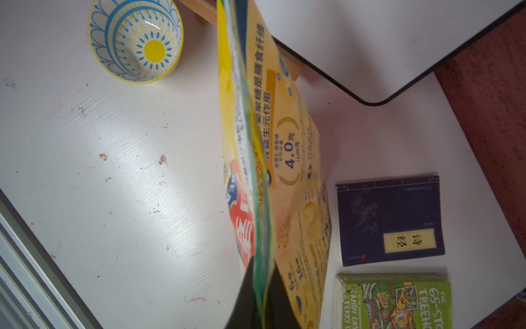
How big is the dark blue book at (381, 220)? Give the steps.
True size ≈ 18.4 cm
Edges: (339, 224), (440, 216)
Size in the image = √((440 - 339)² + (224 - 216)²) = 101 px
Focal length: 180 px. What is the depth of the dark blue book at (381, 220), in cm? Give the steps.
Distance from the camera = focal length · true size / size in the image = 180 · 18.4 / 101 = 32.8 cm
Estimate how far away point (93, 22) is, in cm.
23.9
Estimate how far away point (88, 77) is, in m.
0.29
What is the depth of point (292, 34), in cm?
23.7
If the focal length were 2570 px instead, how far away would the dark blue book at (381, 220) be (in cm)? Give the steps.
Distance from the camera = focal length · true size / size in the image = 2570 · 18.4 / 101 = 468.2 cm
